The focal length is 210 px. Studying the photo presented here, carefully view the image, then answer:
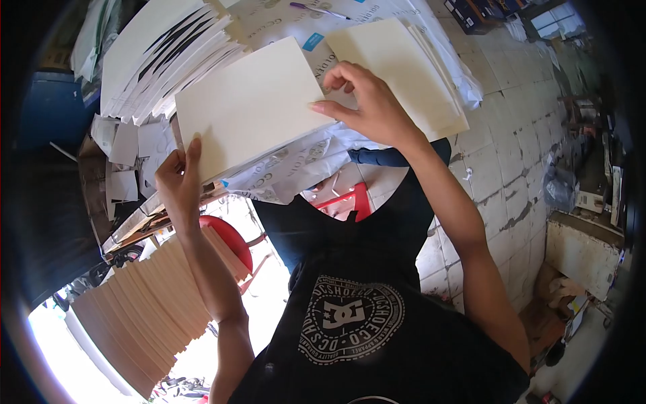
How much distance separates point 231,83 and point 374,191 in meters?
0.896

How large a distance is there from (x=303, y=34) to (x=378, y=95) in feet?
0.886

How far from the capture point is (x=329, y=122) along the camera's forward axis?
0.248 m

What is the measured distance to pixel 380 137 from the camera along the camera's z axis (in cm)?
22.5

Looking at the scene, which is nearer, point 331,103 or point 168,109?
point 331,103

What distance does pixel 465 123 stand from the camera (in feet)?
1.033

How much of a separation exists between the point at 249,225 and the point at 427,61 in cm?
108.0

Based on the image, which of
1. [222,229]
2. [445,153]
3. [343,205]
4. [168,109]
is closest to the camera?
[168,109]

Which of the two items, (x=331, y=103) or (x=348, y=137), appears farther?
(x=348, y=137)

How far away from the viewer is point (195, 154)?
24.1 cm

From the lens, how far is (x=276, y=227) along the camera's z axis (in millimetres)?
504

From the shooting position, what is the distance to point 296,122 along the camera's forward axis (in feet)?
0.822

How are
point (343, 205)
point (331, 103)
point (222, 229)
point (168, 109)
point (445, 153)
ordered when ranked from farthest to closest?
point (343, 205) → point (222, 229) → point (445, 153) → point (168, 109) → point (331, 103)

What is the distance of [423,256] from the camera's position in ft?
3.624

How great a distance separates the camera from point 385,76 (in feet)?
0.985

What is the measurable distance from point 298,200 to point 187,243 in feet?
1.134

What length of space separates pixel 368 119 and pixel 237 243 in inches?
22.32

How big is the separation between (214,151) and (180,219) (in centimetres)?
10.4

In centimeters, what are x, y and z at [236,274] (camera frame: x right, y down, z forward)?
(-26.1, 22.4, 56.0)

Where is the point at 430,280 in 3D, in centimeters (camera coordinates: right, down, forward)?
(70.1, 51.8, 113.9)

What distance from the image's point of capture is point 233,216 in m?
1.102

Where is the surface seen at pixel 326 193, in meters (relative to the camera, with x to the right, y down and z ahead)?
(0.020, -0.037, 1.035)

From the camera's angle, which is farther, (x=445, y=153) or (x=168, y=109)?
(x=445, y=153)
